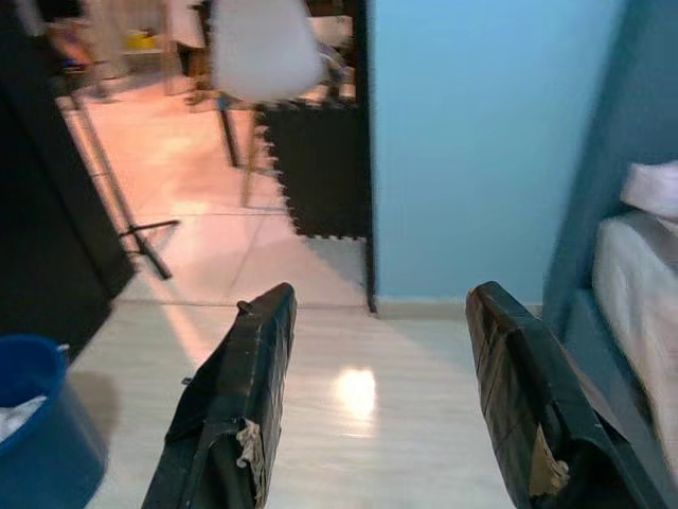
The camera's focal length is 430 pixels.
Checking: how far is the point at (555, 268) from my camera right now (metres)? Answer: roughly 0.942 metres
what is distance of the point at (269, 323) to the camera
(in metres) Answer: roughly 0.082 metres
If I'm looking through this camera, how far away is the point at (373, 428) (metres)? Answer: roughly 0.903 metres
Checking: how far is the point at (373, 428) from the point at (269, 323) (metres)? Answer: roughly 0.902 metres
